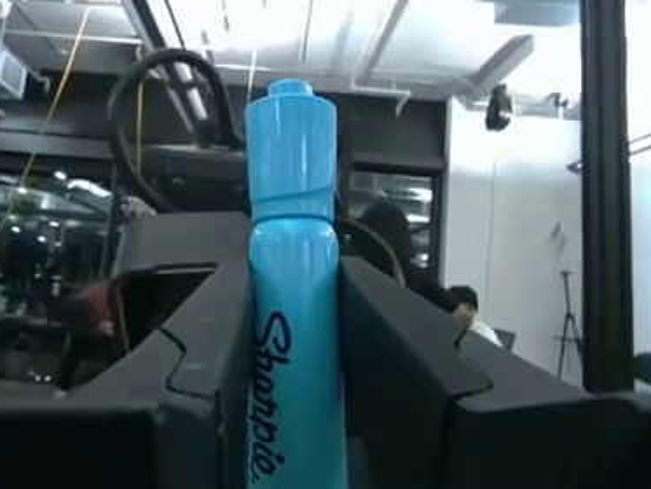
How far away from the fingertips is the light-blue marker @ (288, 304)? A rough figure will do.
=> 1 cm
